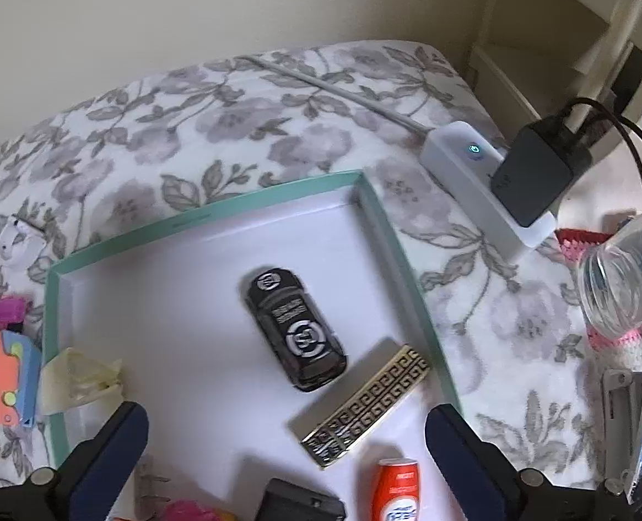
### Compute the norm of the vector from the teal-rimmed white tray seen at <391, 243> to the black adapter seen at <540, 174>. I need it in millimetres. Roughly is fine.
104 millimetres

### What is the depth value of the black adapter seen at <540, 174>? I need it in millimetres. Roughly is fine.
167 millimetres

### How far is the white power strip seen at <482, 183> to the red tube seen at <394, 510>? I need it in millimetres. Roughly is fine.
212 millimetres

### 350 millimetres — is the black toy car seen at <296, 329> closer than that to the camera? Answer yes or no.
Yes

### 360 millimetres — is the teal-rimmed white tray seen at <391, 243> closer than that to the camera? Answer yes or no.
Yes

